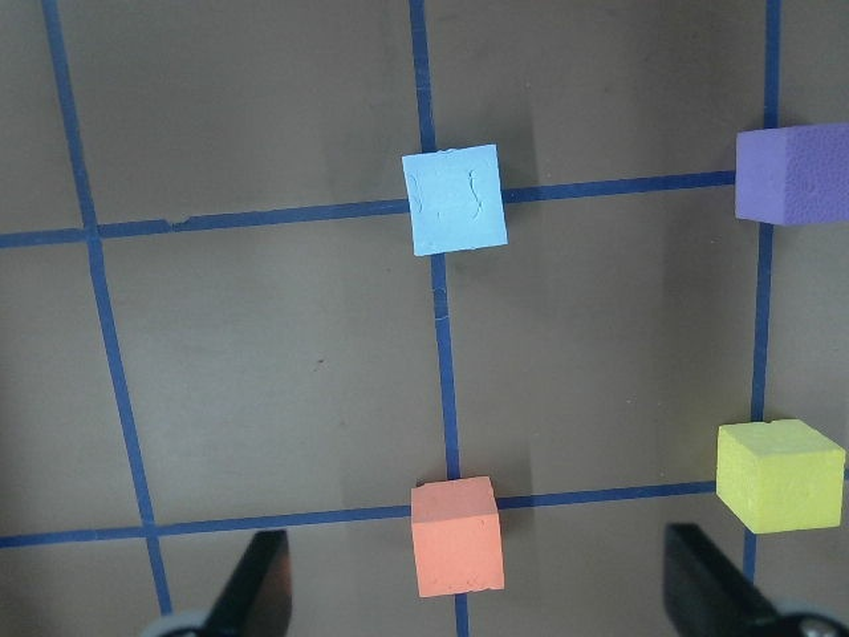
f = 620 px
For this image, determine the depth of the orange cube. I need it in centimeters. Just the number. 43.4
